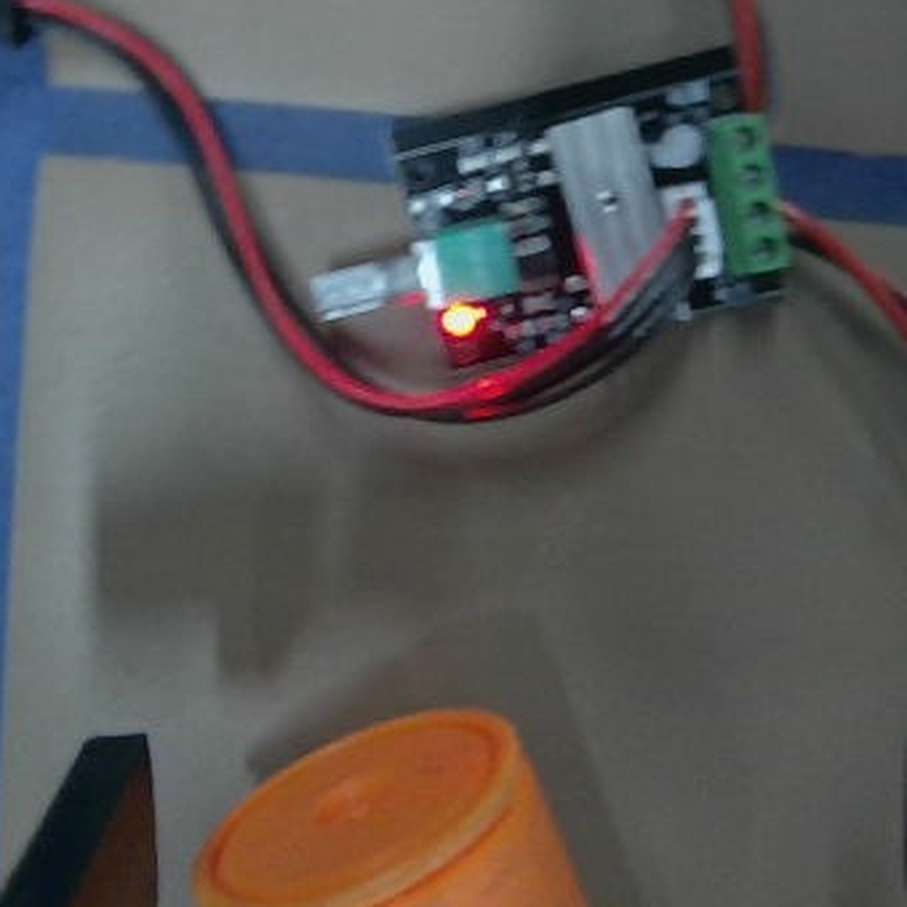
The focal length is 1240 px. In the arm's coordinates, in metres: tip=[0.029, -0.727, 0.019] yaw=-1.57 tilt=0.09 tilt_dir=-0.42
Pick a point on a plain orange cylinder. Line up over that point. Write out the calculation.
Plain orange cylinder: pixel (406, 836)
Where the gripper would land: (519, 757)
Gap right in the image ≈ -0.015 m
Gap up in the image ≈ -0.004 m
Image right, in the arm's axes = (cos(yaw), sin(yaw)) = (cos(-1.57), sin(-1.57)) = (0.001, -1.000)
Image up, in the arm's axes = (-sin(yaw), cos(yaw)) = (1.000, 0.001)
Move = gap right · image right + gap up · image up = -0.015 · (0.001, -1.000) + (-0.004) · (1.000, 0.001) = (-0.004, 0.015) m
Goal = tip + move = (0.029, -0.727) + (-0.004, 0.015) = (0.025, -0.712) m
Length of the move = √((-0.004)² + 0.015²) = 0.016 m
Lined up to begin with (within 0.02 m)? 0.016 < 0.02, so yes
